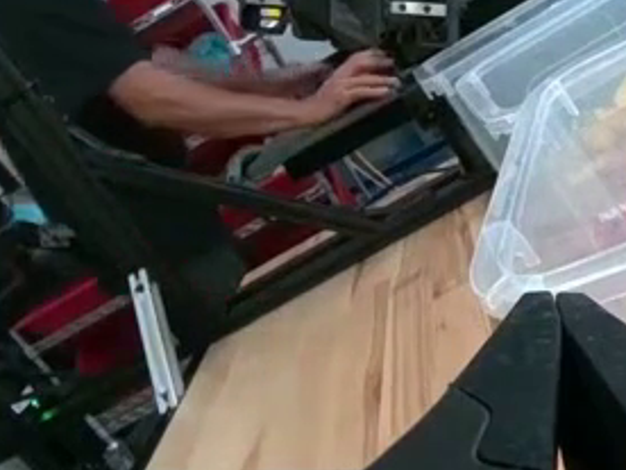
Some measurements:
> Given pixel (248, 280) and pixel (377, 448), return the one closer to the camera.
pixel (377, 448)
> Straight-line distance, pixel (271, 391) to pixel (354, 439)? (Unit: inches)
approximately 6.2 inches
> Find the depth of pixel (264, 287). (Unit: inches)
approximately 33.7 inches
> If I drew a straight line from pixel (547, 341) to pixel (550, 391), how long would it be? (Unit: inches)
approximately 0.5 inches
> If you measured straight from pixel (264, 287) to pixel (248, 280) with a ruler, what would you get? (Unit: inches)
approximately 1.8 inches
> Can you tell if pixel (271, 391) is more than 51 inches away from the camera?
nope
